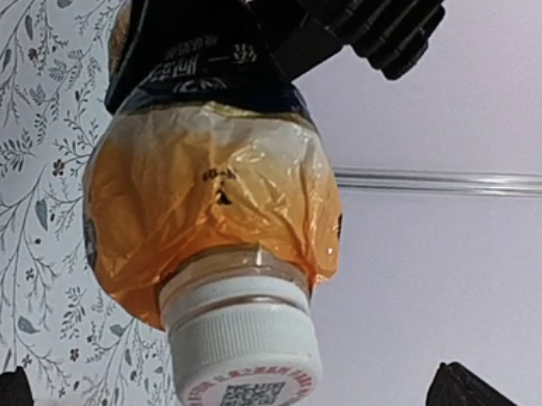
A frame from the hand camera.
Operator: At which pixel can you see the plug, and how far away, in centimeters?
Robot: I can't tell, because I don't see any plug.
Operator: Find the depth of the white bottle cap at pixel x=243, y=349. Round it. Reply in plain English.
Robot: Estimated at 8 cm.
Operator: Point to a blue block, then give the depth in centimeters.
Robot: There isn't a blue block in this view.
